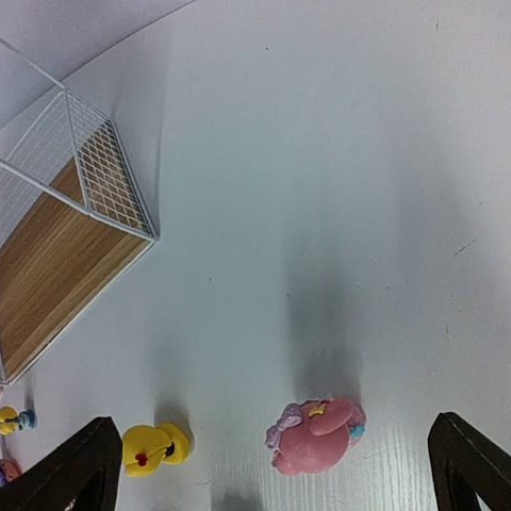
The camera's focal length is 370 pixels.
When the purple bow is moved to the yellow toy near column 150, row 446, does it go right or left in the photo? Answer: left
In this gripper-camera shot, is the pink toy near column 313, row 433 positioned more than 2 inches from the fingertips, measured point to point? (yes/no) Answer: yes
